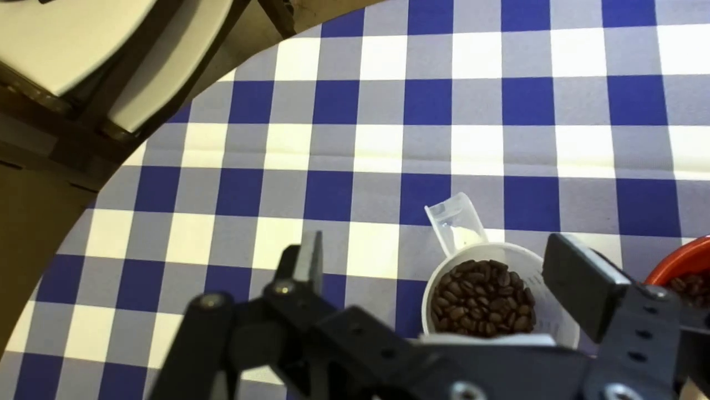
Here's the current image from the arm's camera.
point (289, 45) camera range	39 cm.
shallower of point (176, 373) and point (589, 60)	Point (176, 373).
sensor-to-point (121, 147) distance	79 cm.
point (368, 345) depth	9 cm.
camera range to point (590, 23)	34 cm.
Euclidean point (289, 45)–point (121, 147)	56 cm.
point (687, 168) depth value	30 cm.
